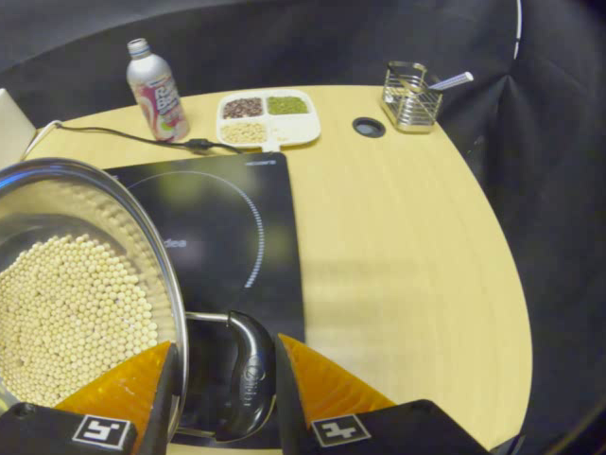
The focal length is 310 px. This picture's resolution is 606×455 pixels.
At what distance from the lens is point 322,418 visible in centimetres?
7.7

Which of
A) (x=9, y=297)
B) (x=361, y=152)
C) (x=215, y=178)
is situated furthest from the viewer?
(x=361, y=152)

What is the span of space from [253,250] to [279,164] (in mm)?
129

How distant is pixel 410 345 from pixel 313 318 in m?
0.11

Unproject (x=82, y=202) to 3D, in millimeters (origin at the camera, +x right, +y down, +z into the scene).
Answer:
(-149, -20, 169)

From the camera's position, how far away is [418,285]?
316mm

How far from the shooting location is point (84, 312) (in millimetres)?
170

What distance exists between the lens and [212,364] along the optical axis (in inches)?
8.31

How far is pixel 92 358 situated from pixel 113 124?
521 mm

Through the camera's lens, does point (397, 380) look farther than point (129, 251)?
Yes

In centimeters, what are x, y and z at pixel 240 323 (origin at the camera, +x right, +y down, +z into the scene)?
(-2.8, 5.2, 13.9)

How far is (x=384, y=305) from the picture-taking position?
30.3 cm

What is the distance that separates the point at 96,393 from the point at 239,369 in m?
0.06

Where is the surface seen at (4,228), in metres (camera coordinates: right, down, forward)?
(-0.239, 0.001, 0.160)

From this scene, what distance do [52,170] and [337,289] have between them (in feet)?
0.93

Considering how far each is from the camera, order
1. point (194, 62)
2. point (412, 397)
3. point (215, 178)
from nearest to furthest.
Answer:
1. point (412, 397)
2. point (215, 178)
3. point (194, 62)

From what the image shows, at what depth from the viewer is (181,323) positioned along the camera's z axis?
125 millimetres

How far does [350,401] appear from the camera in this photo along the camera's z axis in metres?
0.09

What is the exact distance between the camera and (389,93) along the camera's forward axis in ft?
1.45

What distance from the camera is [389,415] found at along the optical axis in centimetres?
7.3

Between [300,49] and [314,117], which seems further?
[300,49]

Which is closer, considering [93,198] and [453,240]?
[93,198]

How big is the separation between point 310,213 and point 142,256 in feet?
0.74
